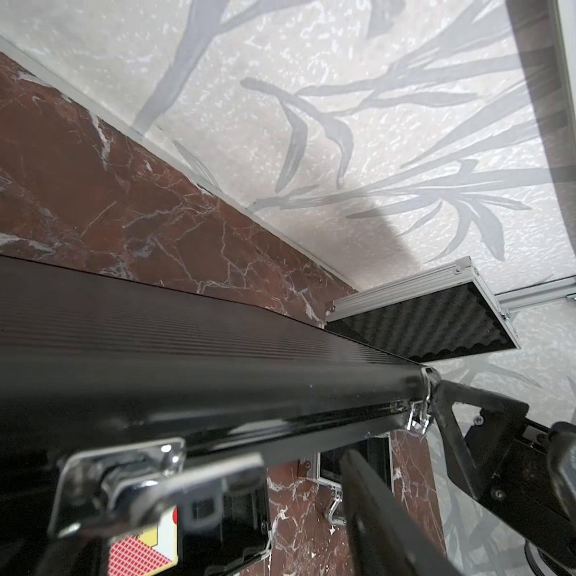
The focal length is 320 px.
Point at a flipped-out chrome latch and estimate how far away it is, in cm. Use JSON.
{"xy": [120, 485], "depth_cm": 6.7}
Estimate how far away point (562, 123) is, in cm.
39.3
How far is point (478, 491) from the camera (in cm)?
20.1
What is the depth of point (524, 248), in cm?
61.0
